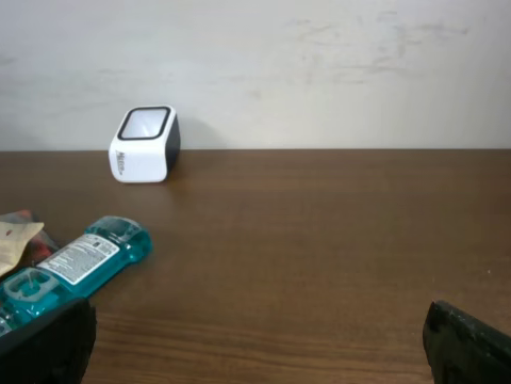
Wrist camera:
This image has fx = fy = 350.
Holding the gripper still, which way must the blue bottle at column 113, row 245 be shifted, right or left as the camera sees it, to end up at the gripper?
right
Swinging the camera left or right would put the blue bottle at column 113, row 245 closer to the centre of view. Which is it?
left
